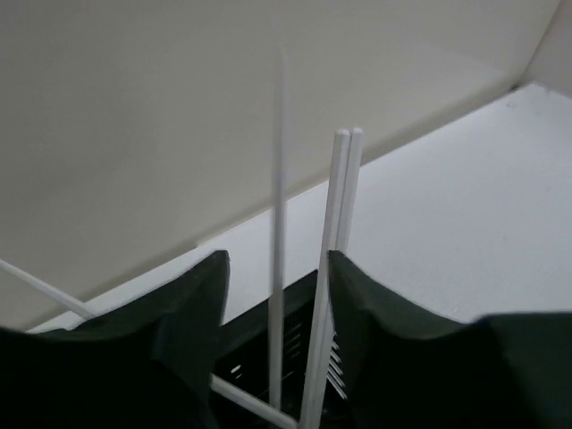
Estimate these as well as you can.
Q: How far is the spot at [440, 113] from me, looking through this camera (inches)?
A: The spot at [440, 113] sits about 21.2 in away.
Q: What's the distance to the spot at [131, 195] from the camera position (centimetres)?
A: Estimated at 30.3 cm.
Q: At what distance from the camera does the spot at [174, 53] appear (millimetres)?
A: Roughly 250 mm from the viewpoint.
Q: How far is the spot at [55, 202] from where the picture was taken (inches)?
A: Depth: 10.5 in.
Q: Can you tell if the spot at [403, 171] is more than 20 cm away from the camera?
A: Yes
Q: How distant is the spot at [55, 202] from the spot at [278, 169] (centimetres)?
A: 21.2 cm
